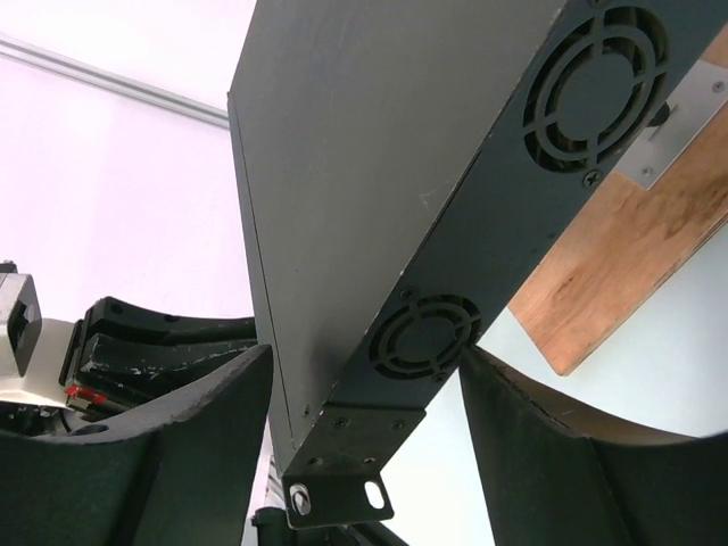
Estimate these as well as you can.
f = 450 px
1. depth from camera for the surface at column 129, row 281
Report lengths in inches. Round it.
34 in
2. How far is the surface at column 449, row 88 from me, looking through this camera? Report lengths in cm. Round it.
11 cm
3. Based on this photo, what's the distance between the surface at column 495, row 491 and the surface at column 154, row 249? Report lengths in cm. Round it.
91 cm
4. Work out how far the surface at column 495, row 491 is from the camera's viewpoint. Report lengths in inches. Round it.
4 in
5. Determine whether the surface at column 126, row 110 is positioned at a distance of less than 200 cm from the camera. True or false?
true
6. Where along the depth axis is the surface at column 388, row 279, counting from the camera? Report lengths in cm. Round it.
12 cm
